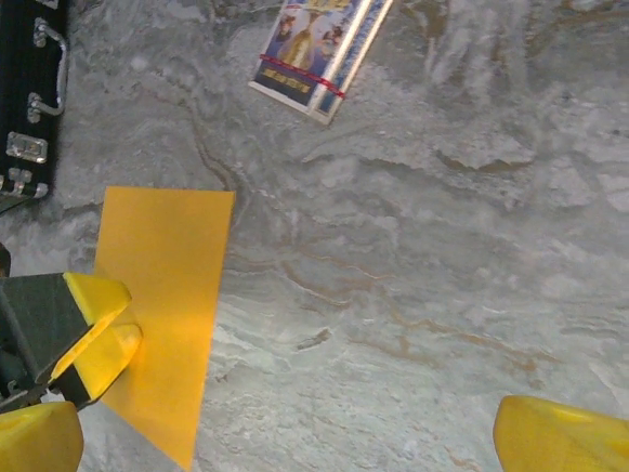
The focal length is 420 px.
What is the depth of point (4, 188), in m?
0.470
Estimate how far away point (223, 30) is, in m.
0.312
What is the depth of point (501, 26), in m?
0.179
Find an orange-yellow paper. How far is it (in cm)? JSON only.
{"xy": [164, 237], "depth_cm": 33.9}
